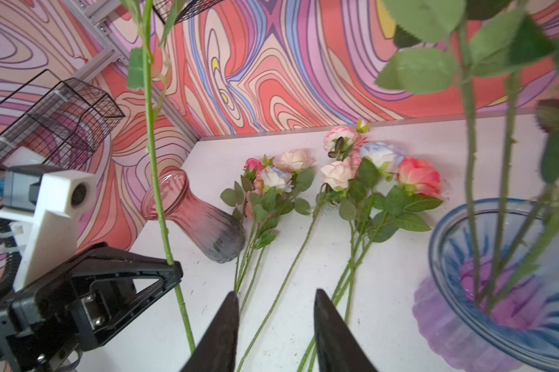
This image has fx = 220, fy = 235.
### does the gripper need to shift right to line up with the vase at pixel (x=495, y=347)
Yep

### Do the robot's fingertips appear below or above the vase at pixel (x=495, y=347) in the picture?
Above

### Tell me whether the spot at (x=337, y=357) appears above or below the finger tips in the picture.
Below

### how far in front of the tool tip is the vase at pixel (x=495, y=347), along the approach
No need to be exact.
1 cm

